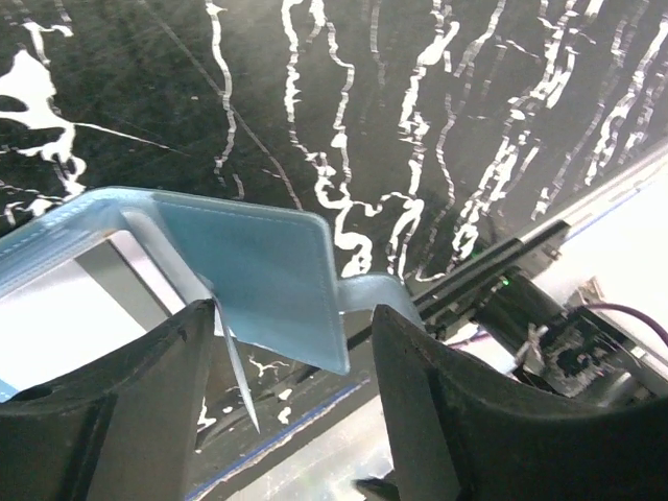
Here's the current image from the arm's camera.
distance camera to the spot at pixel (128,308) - 0.18 meters
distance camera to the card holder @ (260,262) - 0.15 meters
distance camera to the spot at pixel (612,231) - 0.60 meters
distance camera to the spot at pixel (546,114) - 0.30 meters
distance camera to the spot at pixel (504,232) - 0.39 meters
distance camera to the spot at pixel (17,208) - 0.13 meters
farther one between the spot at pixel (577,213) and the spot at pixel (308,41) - The spot at pixel (577,213)
